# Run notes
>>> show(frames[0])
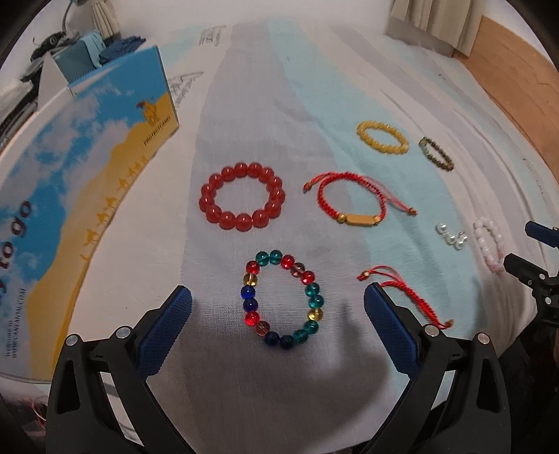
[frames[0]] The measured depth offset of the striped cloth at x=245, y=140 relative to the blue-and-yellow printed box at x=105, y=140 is 91 millimeters.
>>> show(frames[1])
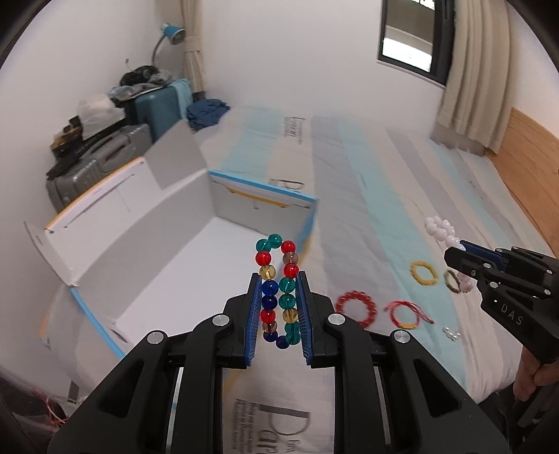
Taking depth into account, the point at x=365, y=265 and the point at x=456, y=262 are 266 millimeters apart.
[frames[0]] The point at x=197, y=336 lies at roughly 125 millimeters from the camera.
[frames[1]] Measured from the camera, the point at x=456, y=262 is 137 millimeters away.
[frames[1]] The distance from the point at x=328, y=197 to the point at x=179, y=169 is 391 millimeters.
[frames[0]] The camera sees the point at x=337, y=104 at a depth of 280 millimeters.
